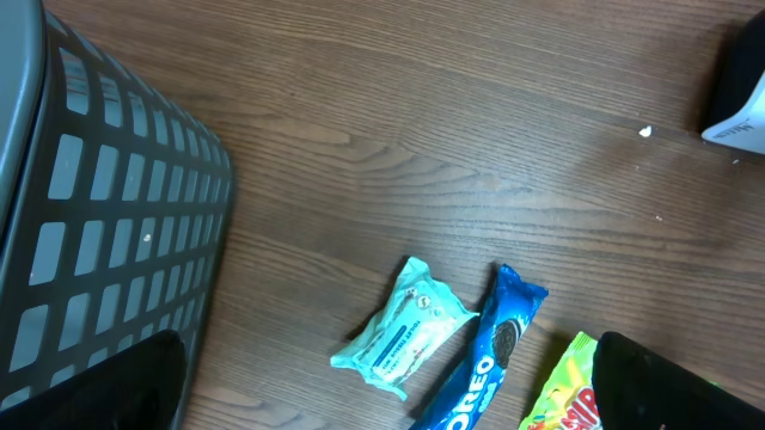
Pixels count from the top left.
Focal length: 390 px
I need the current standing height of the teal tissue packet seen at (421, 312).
0.042 m
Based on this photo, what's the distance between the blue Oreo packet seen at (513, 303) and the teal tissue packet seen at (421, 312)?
0.083 m
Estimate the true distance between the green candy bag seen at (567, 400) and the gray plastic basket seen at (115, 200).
0.384 m
